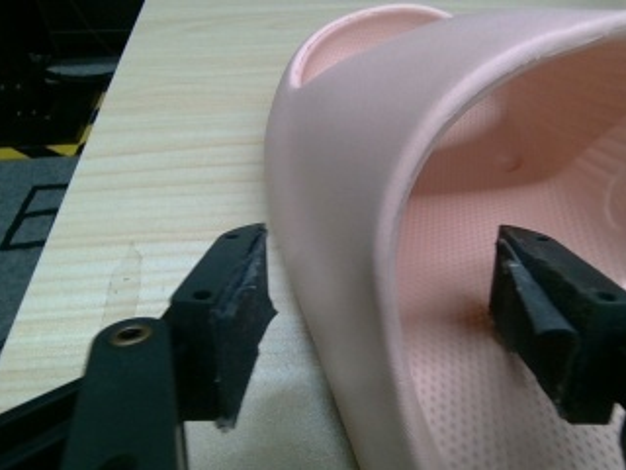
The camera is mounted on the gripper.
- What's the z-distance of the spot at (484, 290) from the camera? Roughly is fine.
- approx. 4 inches
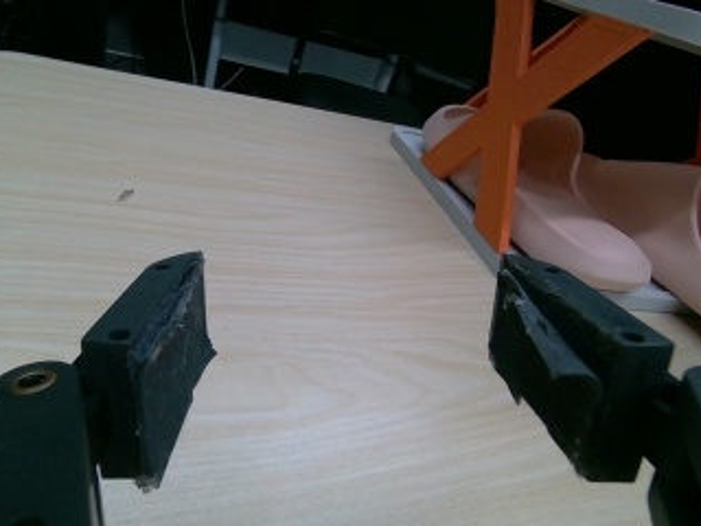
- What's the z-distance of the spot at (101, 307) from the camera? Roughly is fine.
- approx. 8 inches
